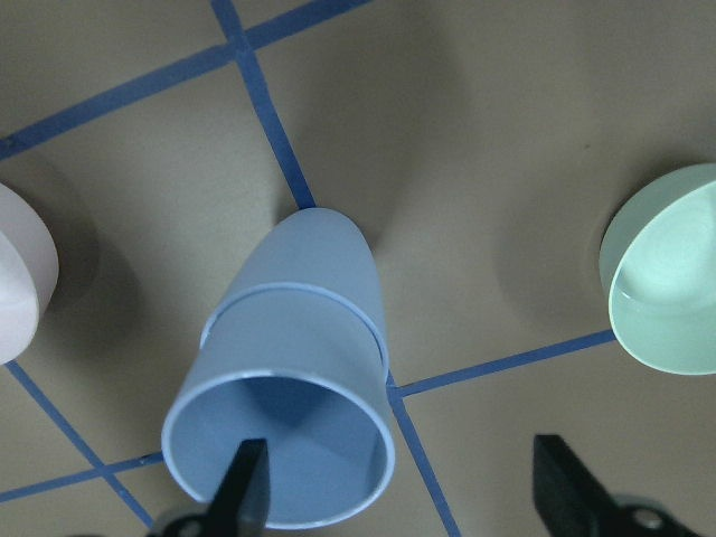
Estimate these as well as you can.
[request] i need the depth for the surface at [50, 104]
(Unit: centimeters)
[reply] 26.9
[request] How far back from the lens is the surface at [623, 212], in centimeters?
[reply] 28.0
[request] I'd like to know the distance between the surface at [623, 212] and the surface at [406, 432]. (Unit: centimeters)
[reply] 21.0
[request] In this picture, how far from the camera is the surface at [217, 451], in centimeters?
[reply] 19.9
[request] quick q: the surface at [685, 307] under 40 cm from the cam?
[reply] yes
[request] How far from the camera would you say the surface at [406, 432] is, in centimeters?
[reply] 37.9
